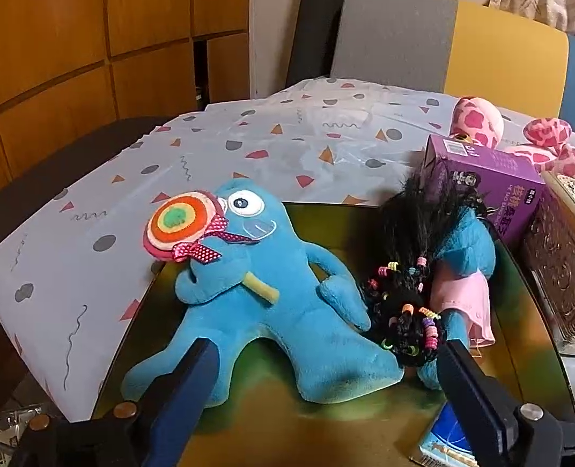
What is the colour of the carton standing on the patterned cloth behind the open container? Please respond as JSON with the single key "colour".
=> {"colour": "purple"}
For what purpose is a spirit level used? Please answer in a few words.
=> Checking whether surfaces are level
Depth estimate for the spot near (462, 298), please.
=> Measured from the camera, the spot near (462, 298) is 19.4 centimetres away.
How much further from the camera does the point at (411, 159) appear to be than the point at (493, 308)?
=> The distance from the camera to the point at (411, 159) exceeds that to the point at (493, 308) by 23.3 centimetres.
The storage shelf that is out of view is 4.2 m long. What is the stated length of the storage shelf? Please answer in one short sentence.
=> The storage shelf is 4.2 m long.
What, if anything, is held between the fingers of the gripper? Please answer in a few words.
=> Nothing appears to be held.
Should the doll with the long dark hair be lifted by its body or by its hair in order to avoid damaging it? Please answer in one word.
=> Body
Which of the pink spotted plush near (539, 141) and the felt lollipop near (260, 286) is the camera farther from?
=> Comparing the felt lollipop near (260, 286) and the pink spotted plush near (539, 141), the more distant object is the pink spotted plush.
